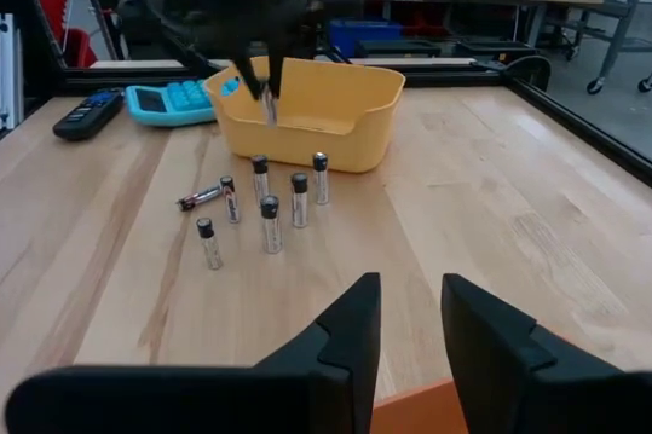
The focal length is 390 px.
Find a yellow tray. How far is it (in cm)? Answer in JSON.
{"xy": [340, 97], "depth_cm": 51.5}
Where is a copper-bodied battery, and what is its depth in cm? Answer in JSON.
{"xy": [202, 223], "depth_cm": 27.3}
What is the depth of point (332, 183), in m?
0.404
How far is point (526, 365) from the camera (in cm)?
5.9
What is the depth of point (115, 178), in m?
0.388
